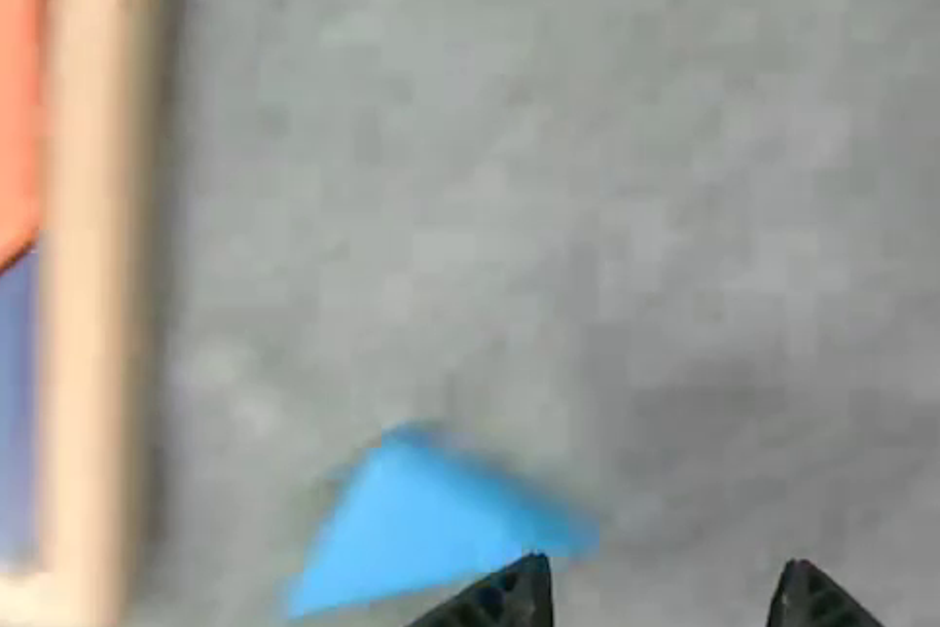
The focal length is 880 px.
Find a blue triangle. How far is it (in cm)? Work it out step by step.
Location: (425, 526)
Edge pixels: (408, 425), (444, 585)
Span in pixels = √((444 - 408)² + (585 - 425)²) = 164 px
Physical span ≈ 2.6 cm
Depth = focal length × physical span / span in pixels = 880 × 2.6 / 164 = 14.0 cm
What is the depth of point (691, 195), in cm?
13.5
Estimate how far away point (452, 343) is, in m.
0.139
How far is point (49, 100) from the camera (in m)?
0.124
